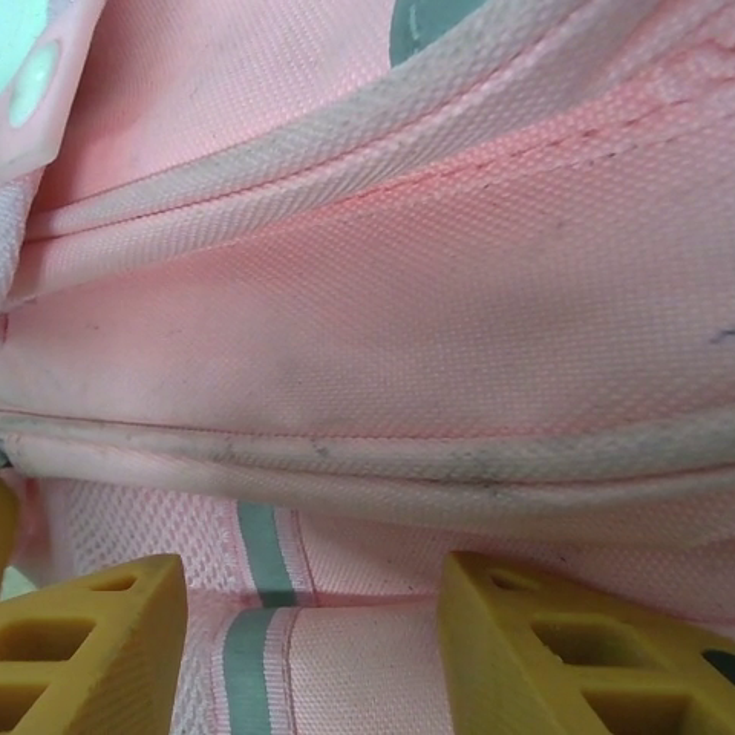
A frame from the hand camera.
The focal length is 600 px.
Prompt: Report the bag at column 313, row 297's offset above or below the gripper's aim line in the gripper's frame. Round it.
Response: 4 cm up.

